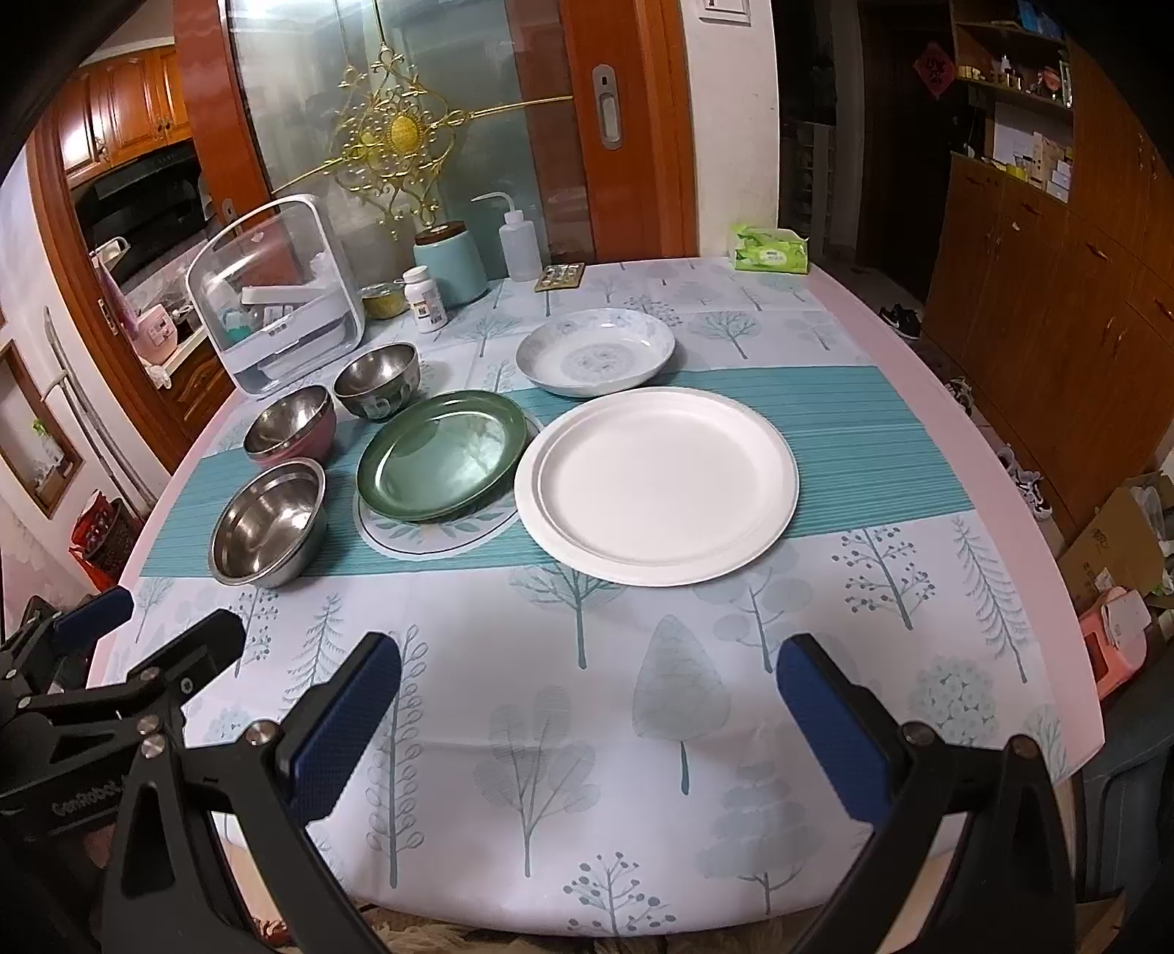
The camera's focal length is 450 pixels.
Question: Give me the width of the white plate at (654, 485), please.
Answer: 22.5 centimetres

Question: Nearer to camera: the white plate at (654, 485), or the green tissue pack?
Answer: the white plate

